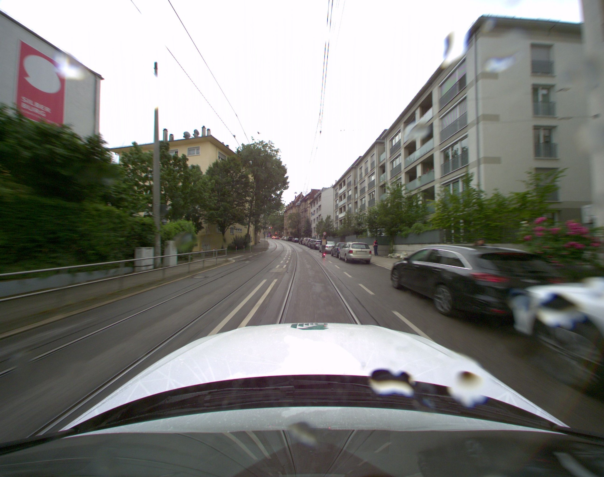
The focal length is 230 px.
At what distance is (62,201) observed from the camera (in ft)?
23.8

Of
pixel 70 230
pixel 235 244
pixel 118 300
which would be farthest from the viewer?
pixel 235 244

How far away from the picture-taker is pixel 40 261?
22.6 ft

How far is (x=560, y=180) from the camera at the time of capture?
14.9 meters

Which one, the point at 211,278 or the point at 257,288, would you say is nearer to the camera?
the point at 257,288

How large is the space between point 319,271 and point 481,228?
10.3m

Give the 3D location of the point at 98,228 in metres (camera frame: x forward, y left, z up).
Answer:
(8.36, 7.67, 0.32)

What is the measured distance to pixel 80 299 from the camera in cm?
578

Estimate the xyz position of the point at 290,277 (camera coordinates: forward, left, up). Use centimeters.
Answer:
(937, 64, -163)

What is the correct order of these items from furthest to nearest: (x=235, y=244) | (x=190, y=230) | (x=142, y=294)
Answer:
(x=235, y=244) > (x=190, y=230) > (x=142, y=294)

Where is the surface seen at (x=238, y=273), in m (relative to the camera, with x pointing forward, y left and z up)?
(10.47, 3.15, -1.67)

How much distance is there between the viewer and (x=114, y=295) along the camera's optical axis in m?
6.20

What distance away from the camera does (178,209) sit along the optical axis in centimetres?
2147

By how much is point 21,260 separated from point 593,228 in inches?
708

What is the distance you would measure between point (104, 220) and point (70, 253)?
5.02 ft

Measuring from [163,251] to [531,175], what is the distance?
2333 cm

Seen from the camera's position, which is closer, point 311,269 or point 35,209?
point 35,209

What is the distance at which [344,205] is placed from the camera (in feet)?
164

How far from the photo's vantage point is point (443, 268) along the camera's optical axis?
193 inches

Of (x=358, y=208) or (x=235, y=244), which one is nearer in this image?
(x=235, y=244)

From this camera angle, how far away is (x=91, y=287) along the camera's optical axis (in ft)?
23.3

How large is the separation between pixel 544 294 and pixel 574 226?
7352mm

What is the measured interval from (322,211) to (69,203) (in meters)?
60.4
